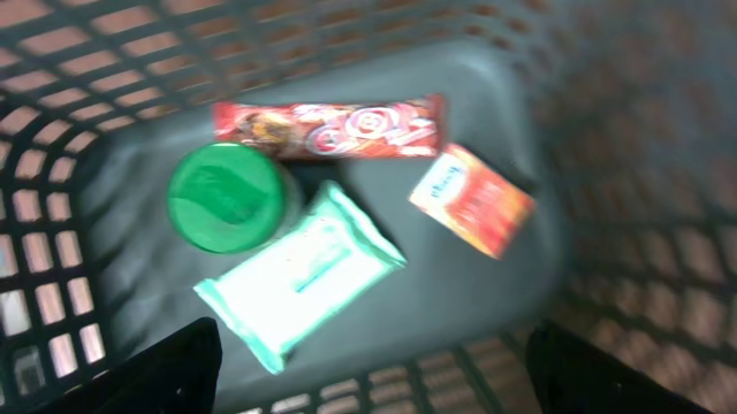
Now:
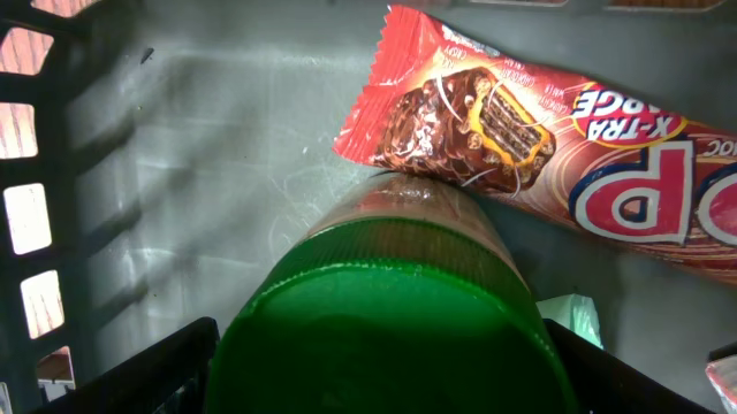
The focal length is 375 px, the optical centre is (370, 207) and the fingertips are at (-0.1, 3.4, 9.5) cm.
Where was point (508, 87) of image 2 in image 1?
[269, 115]
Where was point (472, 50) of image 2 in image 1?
[250, 107]
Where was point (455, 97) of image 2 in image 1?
[249, 125]
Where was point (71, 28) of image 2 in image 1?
[80, 156]
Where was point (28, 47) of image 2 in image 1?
[62, 168]
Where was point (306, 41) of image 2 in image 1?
[186, 129]
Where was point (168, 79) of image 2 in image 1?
[129, 167]
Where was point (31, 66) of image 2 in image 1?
[65, 176]
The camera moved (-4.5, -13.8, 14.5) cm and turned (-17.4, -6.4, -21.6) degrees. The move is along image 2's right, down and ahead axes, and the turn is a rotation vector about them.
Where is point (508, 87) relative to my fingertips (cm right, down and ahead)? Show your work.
Match in image 1: (269, 115)
Lens distortion: small
Without the rotation = (269, 115) rotated by (17.4, 6.4, 21.6) degrees = (370, -43)
Shift in x = 370 - 508 = -138 px
Pixels from centre = 370 - 370 = 0 px
Depth = (focal length · move right - pixels from centre · move ahead) / shift = (375 · (-4.5) - 0 · 14.5) / (-138) = (-1687.5 - 0) / (-138) = -1687.5 / (-138) = 12.2 cm
Right of the camera = (x - centre x) · depth / focal length = (508 - 370) · 12.2 / 375 = 4.5 cm
Down from the camera = (y - centre y) · depth / focal length = (87 - 207) · 12.2 / 375 = -3.9 cm
Offset = (right, down, depth) - fingertips = (4.5, -3.9, 12.2) - (-0.1, 3.4, 9.5) = (4.6, -7.3, 2.7) cm
Would the fingertips close on that exact spot? no
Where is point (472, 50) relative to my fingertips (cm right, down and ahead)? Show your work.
Match in image 1: (250, 107)
Lens distortion: small
Without the rotation = (250, 107) rotated by (17.4, 6.4, 21.6) degrees = (353, -60)
Shift in x = 353 - 472 = -119 px
Pixels from centre = 353 - 370 = -17 px
Depth = (focal length · move right - pixels from centre · move ahead) / shift = (375 · (-4.5) - (-17) · 14.5) / (-119) = (-1687.5 - (-246.5)) / (-119) = -1441 / (-119) = 12.1 cm
Right of the camera = (x - centre x) · depth / focal length = (472 - 370) · 12.1 / 375 = 3.3 cm
Down from the camera = (y - centre y) · depth / focal length = (50 - 207) · 12.1 / 375 = -5.1 cm
Offset = (right, down, depth) - fingertips = (3.3, -5.1, 12.1) - (-0.1, 3.4, 9.5) = (3.4, -8.5, 2.6) cm
Would the fingertips close on that exact spot? no
